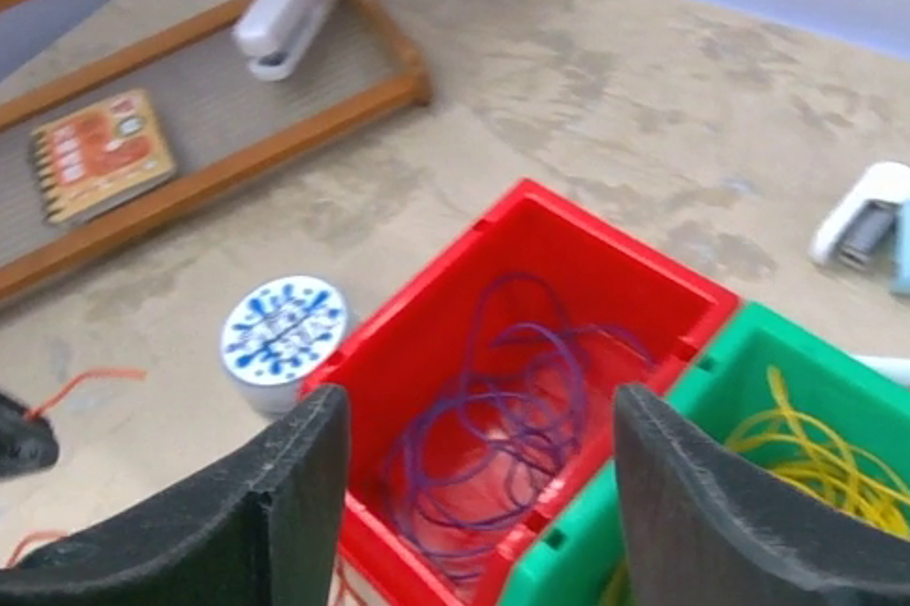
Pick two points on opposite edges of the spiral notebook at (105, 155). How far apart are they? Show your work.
Real size ≈ 8.2 cm
Edges: (40, 183), (160, 132)
Size in the image = √((160 − 40)² + (183 − 132)²) = 130 px
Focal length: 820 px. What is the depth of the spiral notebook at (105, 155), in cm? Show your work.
Depth = focal length × real size / size in the image = 820 × 8.2 / 130 = 51.7 cm
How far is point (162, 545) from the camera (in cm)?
7.6
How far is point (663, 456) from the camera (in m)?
0.110
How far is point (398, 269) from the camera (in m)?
0.467
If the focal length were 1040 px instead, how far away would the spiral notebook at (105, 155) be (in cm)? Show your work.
Depth = focal length × real size / size in the image = 1040 × 8.2 / 130 = 65.6 cm
